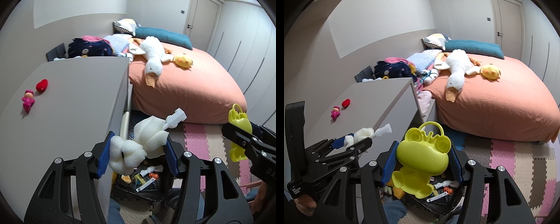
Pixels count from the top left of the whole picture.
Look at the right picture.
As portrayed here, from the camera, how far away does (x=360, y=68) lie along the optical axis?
64.6 centimetres

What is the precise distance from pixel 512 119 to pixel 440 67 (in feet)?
2.707

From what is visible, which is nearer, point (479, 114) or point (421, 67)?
point (479, 114)

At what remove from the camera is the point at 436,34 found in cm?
157.6

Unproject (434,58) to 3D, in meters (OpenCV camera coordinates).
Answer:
(0.129, -0.655, 1.070)

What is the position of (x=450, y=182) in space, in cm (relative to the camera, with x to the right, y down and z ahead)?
(21.7, 52.7, 70.4)

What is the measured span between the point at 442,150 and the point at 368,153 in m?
0.250

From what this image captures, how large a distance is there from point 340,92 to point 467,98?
920mm

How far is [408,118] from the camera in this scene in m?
0.470

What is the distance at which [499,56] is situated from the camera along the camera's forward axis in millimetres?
1225

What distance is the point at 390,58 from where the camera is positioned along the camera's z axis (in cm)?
73.3

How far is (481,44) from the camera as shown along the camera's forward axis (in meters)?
1.335

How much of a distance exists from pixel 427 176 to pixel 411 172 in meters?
0.017

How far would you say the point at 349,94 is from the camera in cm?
49.1

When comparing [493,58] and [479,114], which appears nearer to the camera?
[479,114]

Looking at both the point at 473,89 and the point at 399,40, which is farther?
the point at 399,40

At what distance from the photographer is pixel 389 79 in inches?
18.94
